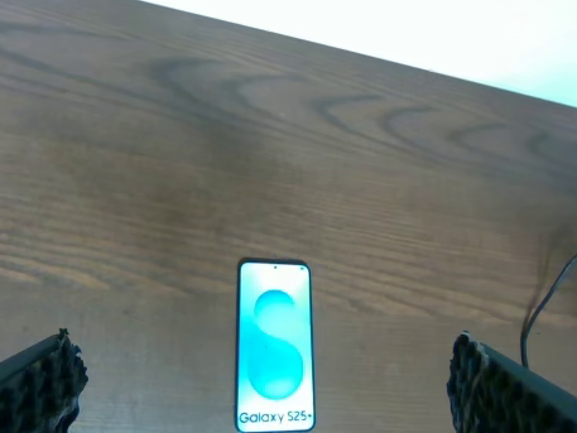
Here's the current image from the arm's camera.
From this vantage point, how far off is the spot at (350, 384)? Say it as you would aloud.
sixteen inches
What's the distance between the spot at (350, 384) and the spot at (256, 410)? Say it as you would aloud.
four inches
Out of the spot at (518, 302) and the spot at (522, 104), which one is the farther away?
the spot at (522, 104)
Between the spot at (174, 316) and the spot at (211, 152), what's closest to the camera?
the spot at (174, 316)
For this image, determine the depth of the spot at (256, 410). Say it as you would aloud.
fifteen inches
